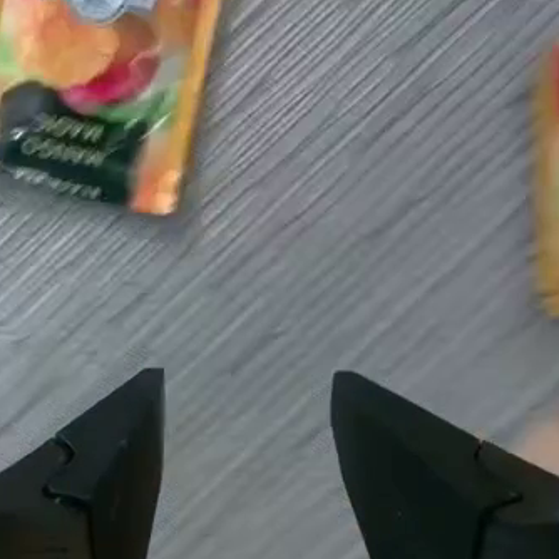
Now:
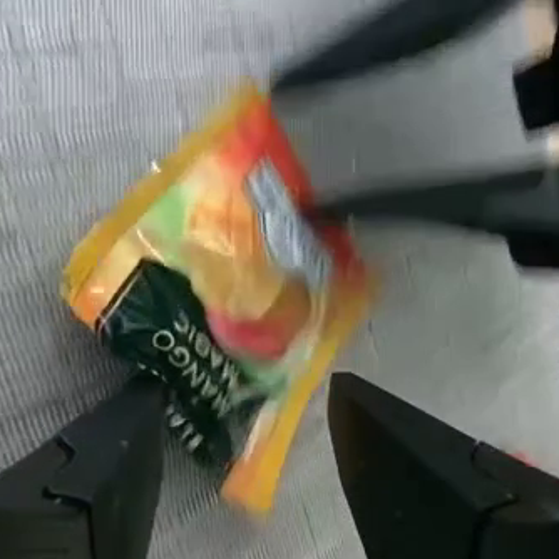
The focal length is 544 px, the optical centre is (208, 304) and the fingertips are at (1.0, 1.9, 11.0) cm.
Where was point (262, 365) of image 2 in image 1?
[125, 104]
